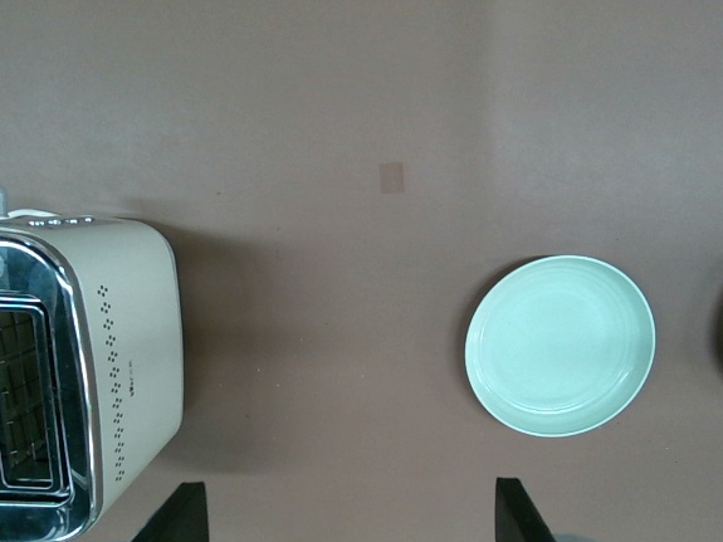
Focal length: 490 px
Compared with the toaster, the pale mint-green plate at (561, 336) sits to the right in the photo.
toward the pale mint-green plate at (561, 336), the camera-relative depth direction for the toaster: farther
